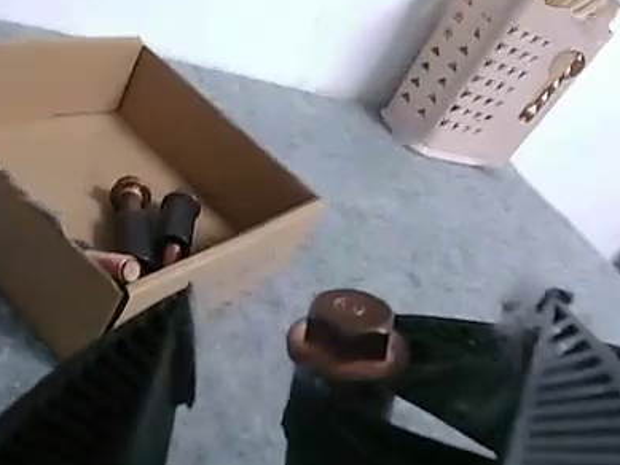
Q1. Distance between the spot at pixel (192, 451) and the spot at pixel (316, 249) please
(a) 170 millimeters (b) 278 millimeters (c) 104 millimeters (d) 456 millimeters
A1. (a)

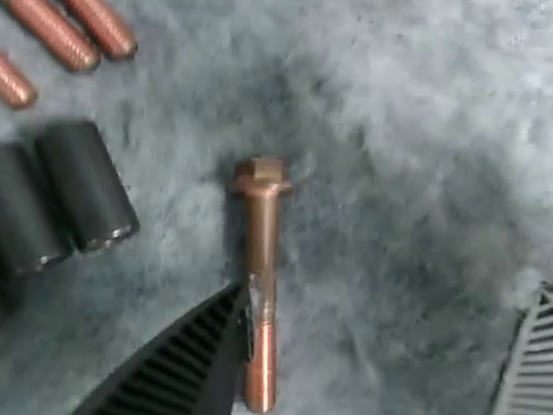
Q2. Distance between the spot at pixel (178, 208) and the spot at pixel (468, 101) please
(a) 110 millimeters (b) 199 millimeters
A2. (a)

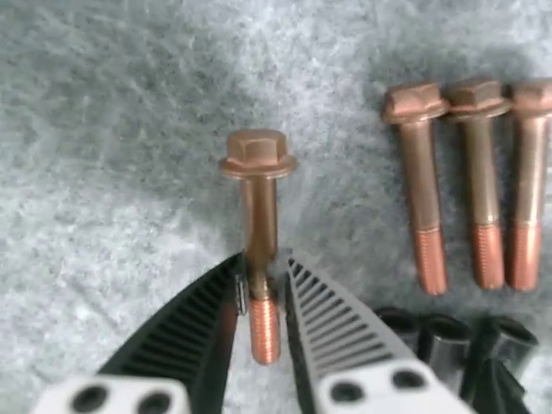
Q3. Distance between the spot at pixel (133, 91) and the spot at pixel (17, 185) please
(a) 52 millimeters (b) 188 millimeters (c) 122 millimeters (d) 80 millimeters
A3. (a)

